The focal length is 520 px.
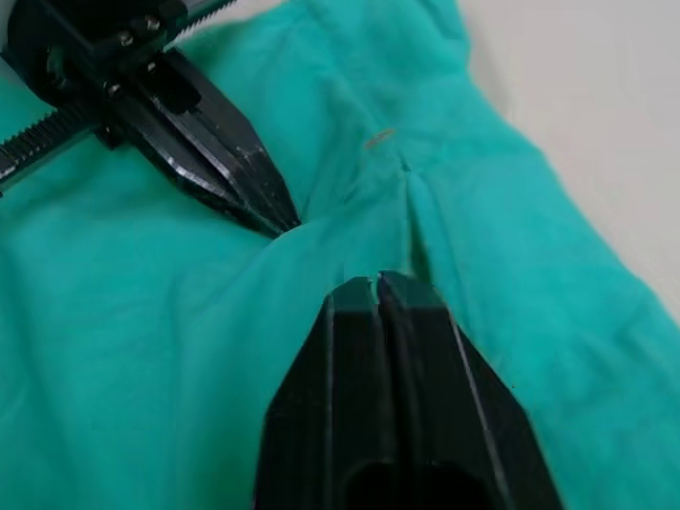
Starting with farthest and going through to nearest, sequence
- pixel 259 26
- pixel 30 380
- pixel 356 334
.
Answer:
pixel 259 26 → pixel 30 380 → pixel 356 334

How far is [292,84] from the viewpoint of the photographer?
0.570 ft

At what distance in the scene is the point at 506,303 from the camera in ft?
0.359

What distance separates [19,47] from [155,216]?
0.072 metres

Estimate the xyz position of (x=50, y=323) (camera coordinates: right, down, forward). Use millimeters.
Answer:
(-79, 19, 141)

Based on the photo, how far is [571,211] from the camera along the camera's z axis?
12.7 cm

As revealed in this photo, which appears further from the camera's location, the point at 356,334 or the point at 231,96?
the point at 231,96

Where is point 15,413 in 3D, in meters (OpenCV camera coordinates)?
(-0.080, 0.039, 0.126)

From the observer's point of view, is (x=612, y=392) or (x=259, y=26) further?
(x=259, y=26)

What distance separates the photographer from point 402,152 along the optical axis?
149 millimetres

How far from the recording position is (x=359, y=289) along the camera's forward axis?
86mm

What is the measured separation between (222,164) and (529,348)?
0.327 ft

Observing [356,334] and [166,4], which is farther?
[166,4]

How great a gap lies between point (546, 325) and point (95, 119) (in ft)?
0.491

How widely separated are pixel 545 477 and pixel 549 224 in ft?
0.250

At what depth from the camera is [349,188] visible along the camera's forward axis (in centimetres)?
14.4

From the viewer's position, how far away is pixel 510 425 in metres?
0.063

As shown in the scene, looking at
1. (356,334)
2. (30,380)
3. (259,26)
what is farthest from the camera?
(259,26)

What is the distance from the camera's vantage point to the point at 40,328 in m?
0.140

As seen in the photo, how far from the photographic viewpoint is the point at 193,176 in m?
0.154

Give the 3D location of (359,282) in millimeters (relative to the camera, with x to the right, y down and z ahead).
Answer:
(3, 5, 88)

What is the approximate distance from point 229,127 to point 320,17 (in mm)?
61

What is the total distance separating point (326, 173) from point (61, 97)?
9.4 cm
